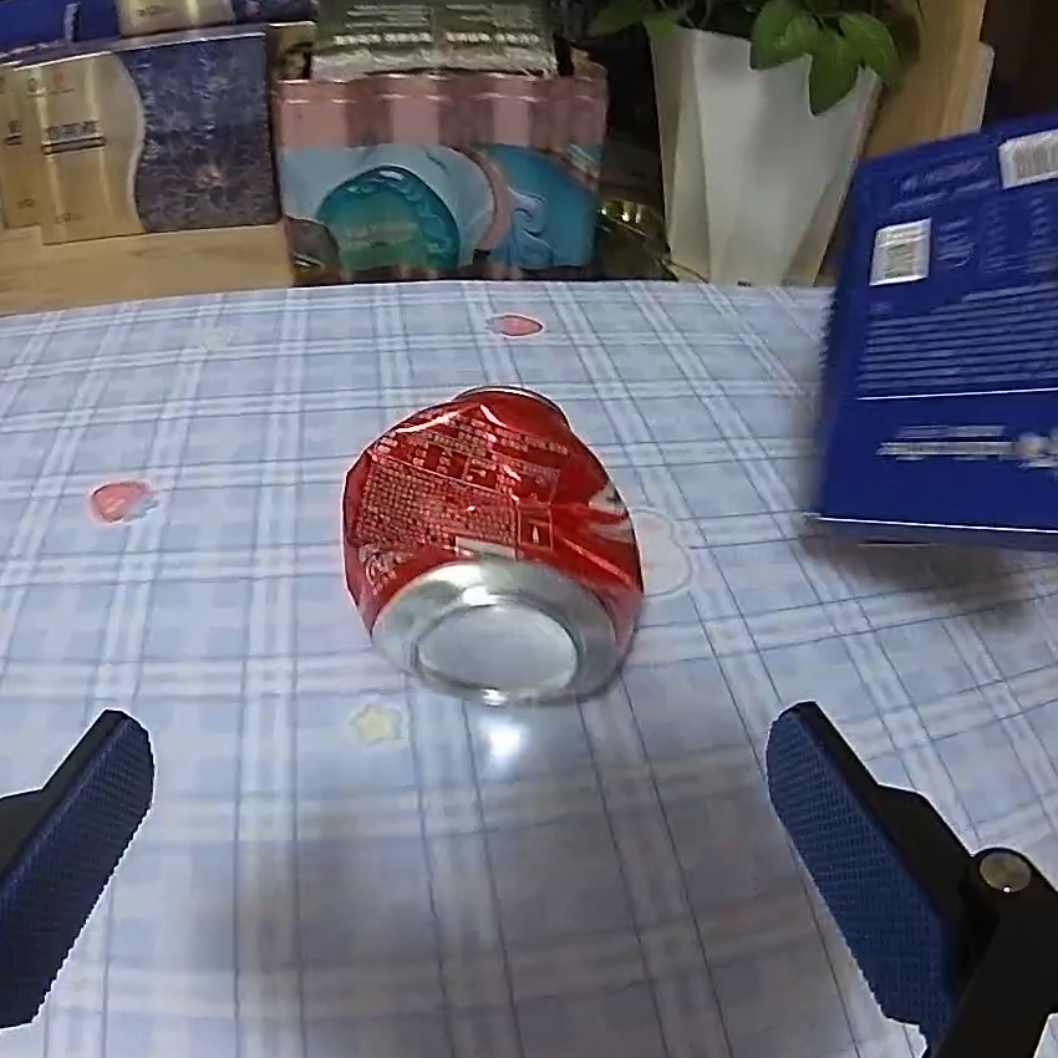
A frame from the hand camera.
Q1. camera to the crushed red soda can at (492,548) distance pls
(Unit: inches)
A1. Around 7.8 in.

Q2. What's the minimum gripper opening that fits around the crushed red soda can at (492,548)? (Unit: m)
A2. I'd put it at 0.082 m.

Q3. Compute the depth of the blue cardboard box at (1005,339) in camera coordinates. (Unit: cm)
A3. The blue cardboard box at (1005,339) sits about 19.1 cm away.

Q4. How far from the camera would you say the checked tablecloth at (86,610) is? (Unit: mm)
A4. It's roughly 246 mm from the lens.

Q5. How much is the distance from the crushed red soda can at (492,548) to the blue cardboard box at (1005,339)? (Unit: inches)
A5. Best guess: 6.8 in.

